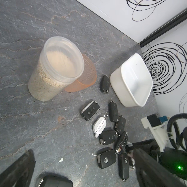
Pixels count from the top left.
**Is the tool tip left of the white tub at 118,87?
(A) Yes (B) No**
A

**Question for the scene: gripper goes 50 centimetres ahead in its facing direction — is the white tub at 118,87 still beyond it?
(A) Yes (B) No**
B

